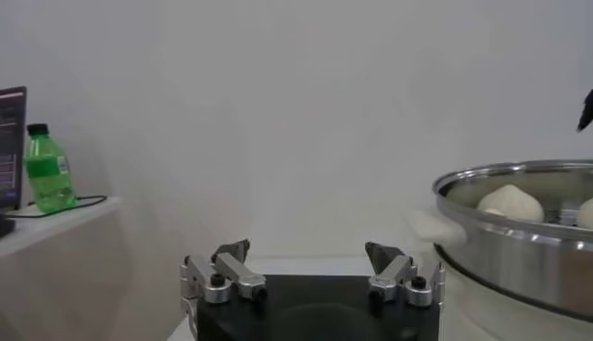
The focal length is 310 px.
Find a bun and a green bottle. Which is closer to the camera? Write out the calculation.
Bun: at (510, 202), depth ~ 39.7 cm
Green bottle: at (45, 171), depth ~ 56.8 cm
Depths: 39.7 < 56.8
Answer: bun
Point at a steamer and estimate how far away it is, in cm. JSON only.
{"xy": [519, 250], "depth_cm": 25.3}
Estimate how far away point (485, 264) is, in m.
0.283
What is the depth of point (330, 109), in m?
0.641
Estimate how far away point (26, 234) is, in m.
0.472
